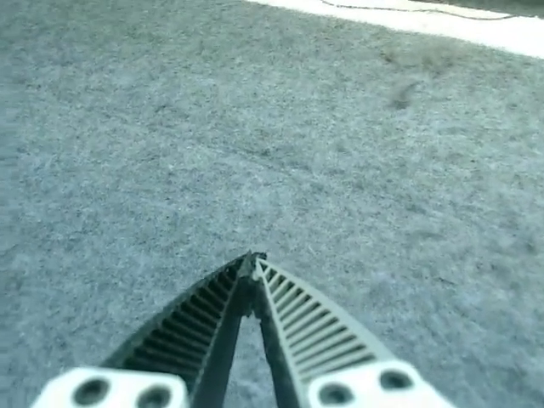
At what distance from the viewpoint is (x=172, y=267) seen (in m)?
0.208

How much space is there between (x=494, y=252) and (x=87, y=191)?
235mm

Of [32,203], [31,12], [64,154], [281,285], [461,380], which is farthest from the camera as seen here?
[31,12]

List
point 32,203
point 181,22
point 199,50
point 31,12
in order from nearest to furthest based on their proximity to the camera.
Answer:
point 32,203
point 199,50
point 181,22
point 31,12

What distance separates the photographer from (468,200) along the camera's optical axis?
208 millimetres

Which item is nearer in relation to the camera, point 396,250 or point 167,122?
point 396,250

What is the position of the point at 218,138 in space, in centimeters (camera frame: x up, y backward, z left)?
(4.3, -25.4, 3.5)

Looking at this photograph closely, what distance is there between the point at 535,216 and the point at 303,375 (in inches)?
7.02

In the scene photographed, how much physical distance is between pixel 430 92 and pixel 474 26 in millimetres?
80

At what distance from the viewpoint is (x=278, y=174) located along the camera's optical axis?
0.766 ft

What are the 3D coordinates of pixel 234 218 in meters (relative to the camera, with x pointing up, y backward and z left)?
(-0.009, -0.220, 0.022)

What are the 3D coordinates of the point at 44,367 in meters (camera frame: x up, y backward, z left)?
(-0.079, -0.186, 0.110)

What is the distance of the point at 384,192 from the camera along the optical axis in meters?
0.218

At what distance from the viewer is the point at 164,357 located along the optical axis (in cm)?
8.4

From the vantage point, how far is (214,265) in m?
0.205

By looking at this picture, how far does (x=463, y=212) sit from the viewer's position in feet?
0.673

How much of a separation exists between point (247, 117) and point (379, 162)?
0.305 feet

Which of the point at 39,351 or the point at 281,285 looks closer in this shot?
the point at 281,285

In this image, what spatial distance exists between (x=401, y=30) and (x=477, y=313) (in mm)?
215

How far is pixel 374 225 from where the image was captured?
0.679 ft

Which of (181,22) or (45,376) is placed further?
(181,22)

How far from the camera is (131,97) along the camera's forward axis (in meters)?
0.287

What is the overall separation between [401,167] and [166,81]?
0.184m
